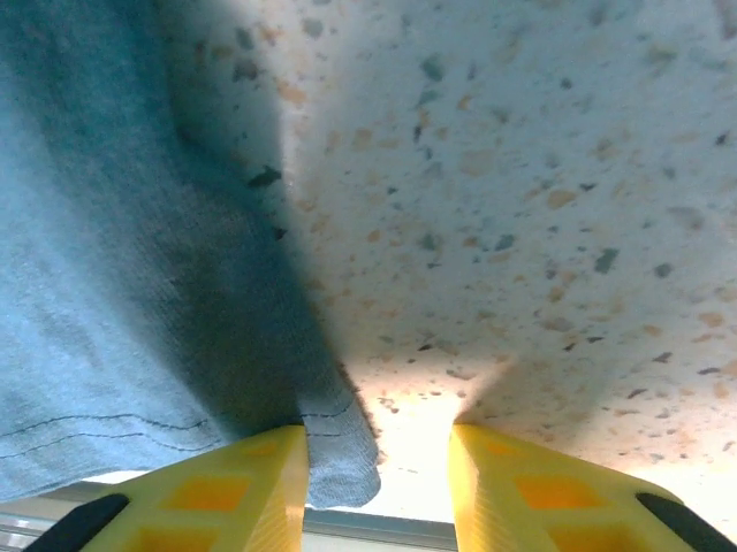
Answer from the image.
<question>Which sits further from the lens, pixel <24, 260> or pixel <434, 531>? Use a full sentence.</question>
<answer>In this photo, of pixel <434, 531> and pixel <24, 260>, the more distant one is pixel <434, 531>.</answer>
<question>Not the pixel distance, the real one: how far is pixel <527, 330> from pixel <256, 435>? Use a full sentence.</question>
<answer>The distance separating pixel <527, 330> and pixel <256, 435> is roughly 5.3 cm.</answer>
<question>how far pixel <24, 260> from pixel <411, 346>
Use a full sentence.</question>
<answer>The Euclidean distance from pixel <24, 260> to pixel <411, 346> measures 6.8 cm.</answer>
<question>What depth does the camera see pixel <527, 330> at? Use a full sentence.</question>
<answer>Pixel <527, 330> is at a depth of 7.0 cm.</answer>
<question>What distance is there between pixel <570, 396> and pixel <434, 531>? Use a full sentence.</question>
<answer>Pixel <570, 396> and pixel <434, 531> are 7.7 cm apart.</answer>
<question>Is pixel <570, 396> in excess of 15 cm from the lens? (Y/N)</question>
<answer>N</answer>
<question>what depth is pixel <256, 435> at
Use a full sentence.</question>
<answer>The z-distance from the camera to pixel <256, 435> is 8.5 cm.</answer>
